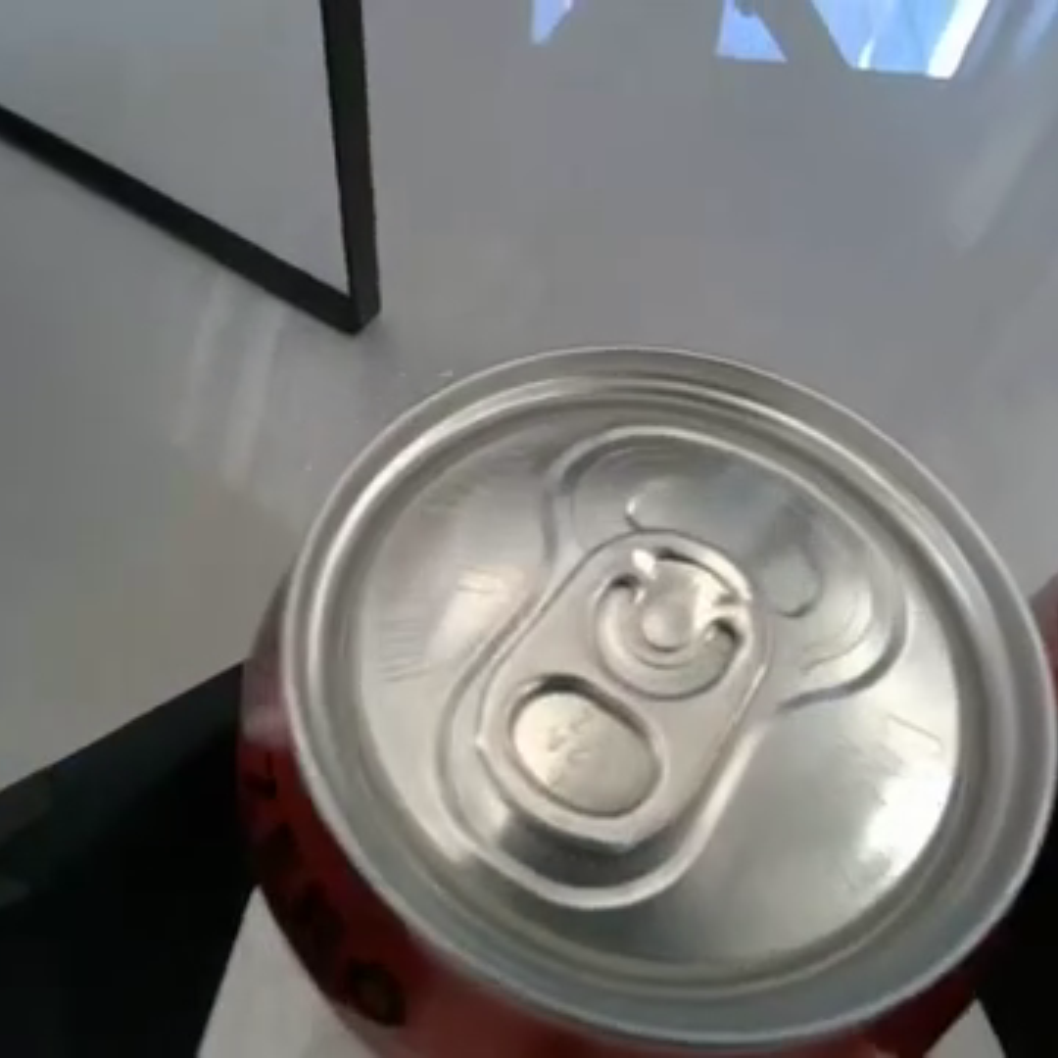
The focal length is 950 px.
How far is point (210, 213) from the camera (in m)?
0.277
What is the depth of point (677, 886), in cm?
6.4
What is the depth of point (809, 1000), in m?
0.059
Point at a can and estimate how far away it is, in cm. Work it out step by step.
Location: (650, 724)
Endpoints: (248, 703), (1053, 703)
Size in pixels = 1053 − 248 = 805 px
True size ≈ 6.1 cm
Depth = focal length × true size / size in pixels = 950 × 6.1 / 805 = 7.2 cm
